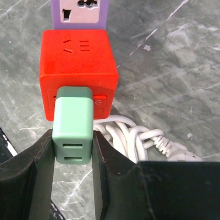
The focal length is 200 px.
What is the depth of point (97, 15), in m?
0.169
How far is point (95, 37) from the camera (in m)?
0.168
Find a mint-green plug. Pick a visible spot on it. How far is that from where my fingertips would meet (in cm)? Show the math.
Where the fingertips would meet: at (75, 133), depth ≈ 14.9 cm
Mint-green plug: at (73, 121), depth ≈ 12.6 cm
Forward = object depth - fingertip depth = 12.6 - 14.9 = -2.3 cm
Right of the fingertips ≈ 0.0 cm
Down from the fingertips ≈ -1.1 cm
Straight-line distance = √(forward² + right² + down²) = √((-2.3)² + 0.0² + (-1.1)²) = 2.5 cm
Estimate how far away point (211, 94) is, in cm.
21.2
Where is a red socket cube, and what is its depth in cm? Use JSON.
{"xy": [77, 59], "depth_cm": 15.1}
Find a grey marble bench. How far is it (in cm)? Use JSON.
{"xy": [183, 59], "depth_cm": 21.9}
